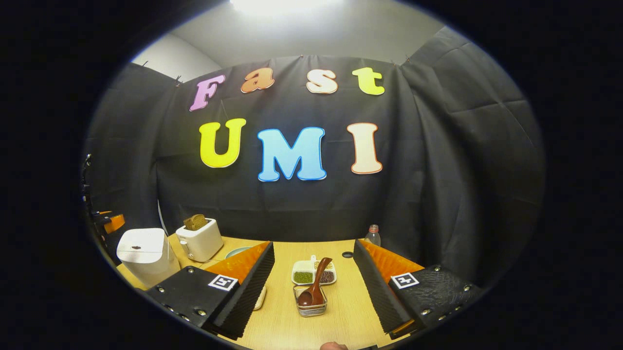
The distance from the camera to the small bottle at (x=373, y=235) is 17.6 inches.
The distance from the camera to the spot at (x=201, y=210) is 31.0 inches.
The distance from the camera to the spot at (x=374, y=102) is 31.3 inches.
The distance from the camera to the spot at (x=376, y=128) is 30.9 inches.
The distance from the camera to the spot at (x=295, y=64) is 31.5 inches.
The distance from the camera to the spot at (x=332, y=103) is 31.4 inches.
